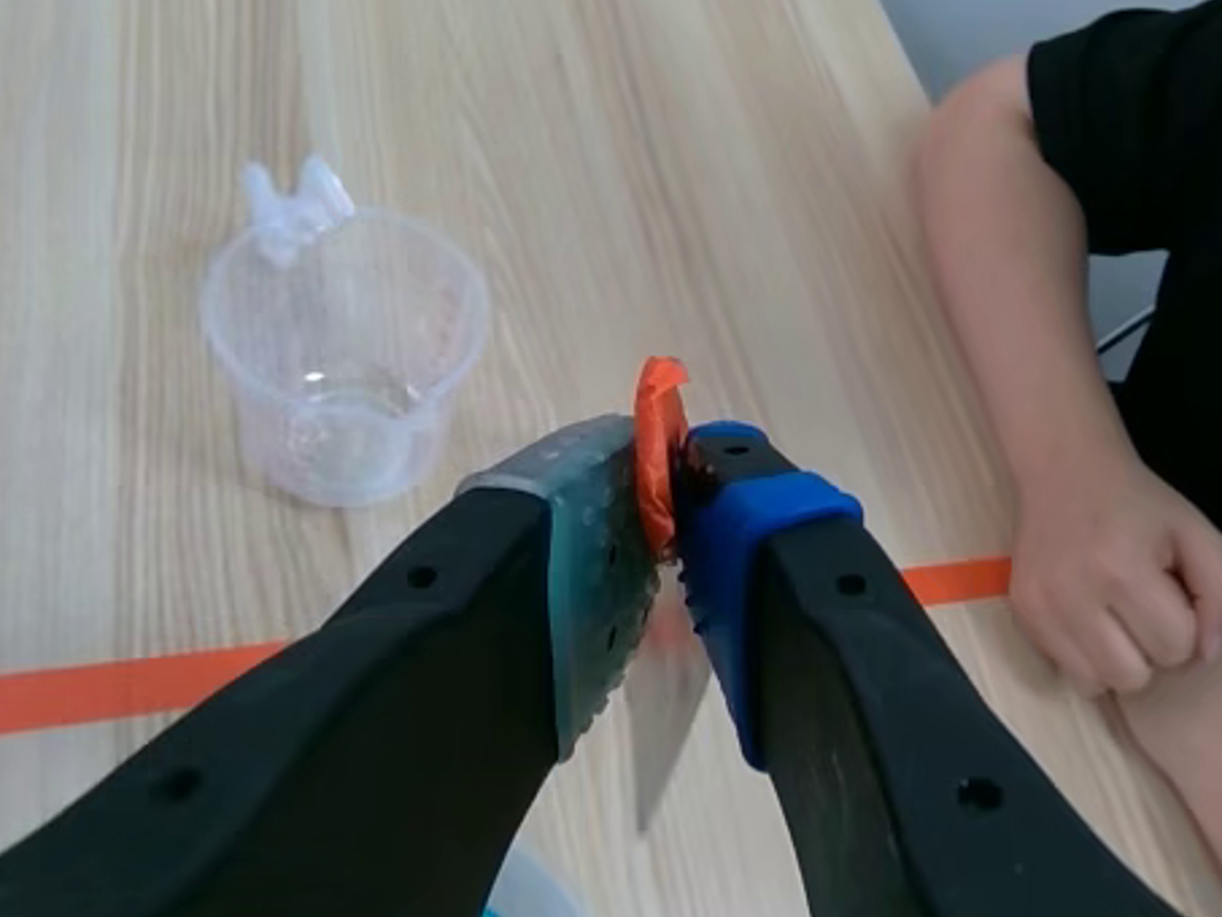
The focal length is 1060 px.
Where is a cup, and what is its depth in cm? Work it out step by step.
Location: (341, 308)
Edge pixels: (273, 484), (383, 211)
Apparent size = sqrt((383 - 273)**2 + (484 - 211)**2) = 294 px
Physical size ~ 11.0 cm
Distance from the camera = focal length * physical size / apparent size = 1060 * 11.0 / 294 = 39.7 cm
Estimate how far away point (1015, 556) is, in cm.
51.0
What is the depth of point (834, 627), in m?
0.084
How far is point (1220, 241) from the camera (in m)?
0.534
